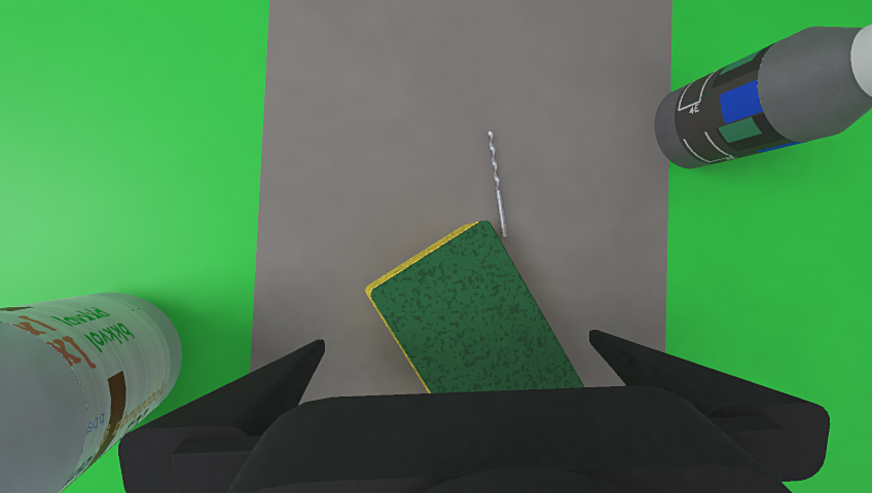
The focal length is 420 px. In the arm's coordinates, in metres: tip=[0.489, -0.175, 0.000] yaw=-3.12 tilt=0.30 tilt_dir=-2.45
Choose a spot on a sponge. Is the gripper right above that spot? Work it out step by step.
Sponge: pixel (470, 318)
Spot straight below the gripper: (436, 327)
Offset right in the picture ≈ 0.016 m
Offset up in the picture ≈ 0.003 m
Picture right, in the arm's axes = (cos(yaw), sin(yaw)) = (cos(-3.12), sin(-3.12)) = (-1.000, -0.022)
Picture up, in the arm's axes = (-sin(yaw), cos(yaw)) = (0.022, -1.000)
Move = offset right · picture right + offset up · picture up = 0.016 · (-1.000, -0.022) + 0.003 · (0.022, -1.000) = (-0.016, -0.003) m
New position = tip + move = (0.489, -0.175) + (-0.016, -0.003) = (0.473, -0.178) m
Length of the move = √((-0.016)² + (-0.003)²) = 0.016 m
Lined up (within 0.02 m)? 0.016 < 0.02, so yes
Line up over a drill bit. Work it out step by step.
Drill bit: pixel (498, 189)
Spot straight below the gripper: (436, 327)
Offset right in the picture ≈ 0.043 m
Offset up in the picture ≈ 0.065 m
Picture right, in the arm's axes = (cos(yaw), sin(yaw)) = (cos(-3.12), sin(-3.12)) = (-1.000, -0.022)
Picture up, in the arm's axes = (-sin(yaw), cos(yaw)) = (0.022, -1.000)
Move = offset right · picture right + offset up · picture up = 0.043 · (-1.000, -0.022) + 0.065 · (0.022, -1.000) = (-0.042, -0.066) m
New position = tip + move = (0.489, -0.175) + (-0.042, -0.066) = (0.447, -0.241) m
Length of the move = √((-0.042)² + (-0.066)²) = 0.078 m
Lined up before the move (within 0.02 m)? 0.078 ≥ 0.02, so no
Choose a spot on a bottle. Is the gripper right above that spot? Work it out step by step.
Bottle: pixel (770, 99)
Spot straight below the gripper: (436, 327)
Offset right in the picture ≈ 0.148 m
Offset up in the picture ≈ 0.096 m
Picture right, in the arm's axes = (cos(yaw), sin(yaw)) = (cos(-3.12), sin(-3.12)) = (-1.000, -0.022)
Picture up, in the arm's axes = (-sin(yaw), cos(yaw)) = (0.022, -1.000)
Move = offset right · picture right + offset up · picture up = 0.148 · (-1.000, -0.022) + 0.096 · (0.022, -1.000) = (-0.146, -0.099) m
New position = tip + move = (0.489, -0.175) + (-0.146, -0.099) = (0.343, -0.274) m
Length of the move = √((-0.146)² + (-0.099)²) = 0.176 m
Lined up (within 0.02 m)? 0.176 ≥ 0.02, so no
